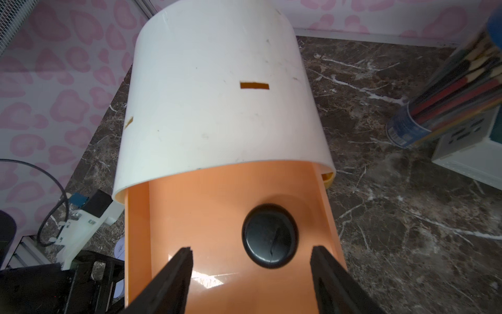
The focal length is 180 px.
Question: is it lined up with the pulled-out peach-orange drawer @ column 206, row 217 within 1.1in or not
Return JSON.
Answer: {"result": false}

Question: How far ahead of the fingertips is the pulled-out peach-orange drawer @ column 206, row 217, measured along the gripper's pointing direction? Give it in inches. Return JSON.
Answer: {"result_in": 2.8}

